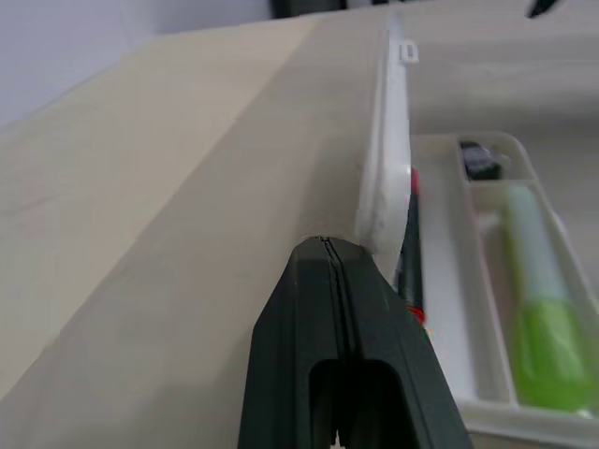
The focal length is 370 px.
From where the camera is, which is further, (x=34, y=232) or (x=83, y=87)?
(x=83, y=87)

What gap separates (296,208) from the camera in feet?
0.769

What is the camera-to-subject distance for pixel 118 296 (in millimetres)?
206

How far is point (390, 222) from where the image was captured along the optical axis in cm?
8.7

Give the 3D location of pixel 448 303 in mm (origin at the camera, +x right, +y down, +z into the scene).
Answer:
(68, 35, 168)

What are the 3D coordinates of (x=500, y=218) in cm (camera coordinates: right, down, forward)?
(10.6, -0.4, 19.4)

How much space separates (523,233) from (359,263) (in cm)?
13.0

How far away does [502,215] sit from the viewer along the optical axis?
19.2cm

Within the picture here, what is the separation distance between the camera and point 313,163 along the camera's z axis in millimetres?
272

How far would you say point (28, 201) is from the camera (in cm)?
31.2

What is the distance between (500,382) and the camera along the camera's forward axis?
13.3 centimetres

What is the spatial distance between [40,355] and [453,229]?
0.741 ft

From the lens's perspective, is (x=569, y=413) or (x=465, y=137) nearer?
(x=569, y=413)

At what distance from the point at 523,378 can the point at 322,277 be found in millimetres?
104

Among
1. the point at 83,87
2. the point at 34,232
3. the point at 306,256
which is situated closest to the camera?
the point at 306,256

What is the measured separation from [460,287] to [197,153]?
0.243 meters

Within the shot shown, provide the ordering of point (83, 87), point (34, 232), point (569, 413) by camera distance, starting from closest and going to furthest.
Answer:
point (569, 413), point (34, 232), point (83, 87)

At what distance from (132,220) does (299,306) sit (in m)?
0.231

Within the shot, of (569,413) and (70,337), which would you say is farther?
(70,337)

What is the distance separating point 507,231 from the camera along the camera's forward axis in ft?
0.588

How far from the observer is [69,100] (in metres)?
0.529

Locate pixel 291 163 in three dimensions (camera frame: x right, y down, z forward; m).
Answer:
(-0.006, -0.048, 0.279)

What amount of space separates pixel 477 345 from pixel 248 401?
12.5 centimetres
